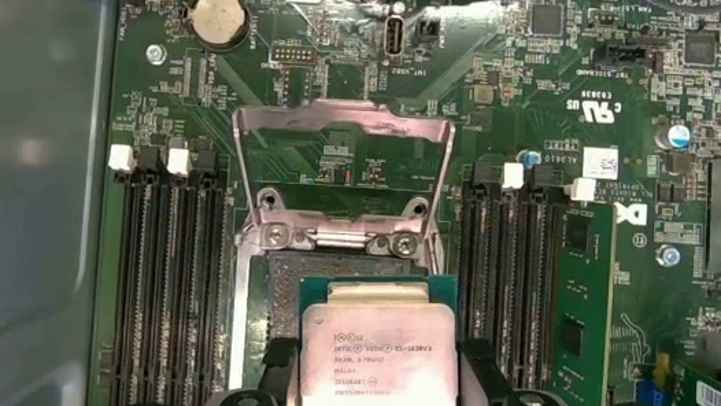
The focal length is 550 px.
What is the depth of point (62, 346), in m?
0.185
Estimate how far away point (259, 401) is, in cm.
11.1
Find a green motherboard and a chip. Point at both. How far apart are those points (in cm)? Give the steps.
Green motherboard: pixel (559, 76), depth ≈ 20.3 cm
Chip: pixel (547, 17), depth ≈ 20.4 cm
Offset in the image plane ≈ 2.3 cm
Depth offset = 20.4 − 20.3 = 0.1 cm
Total distance = √(offset in the image plane² + depth offset²) = √(2.3² + 0.1²) = 2.3 cm
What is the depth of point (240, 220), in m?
0.201
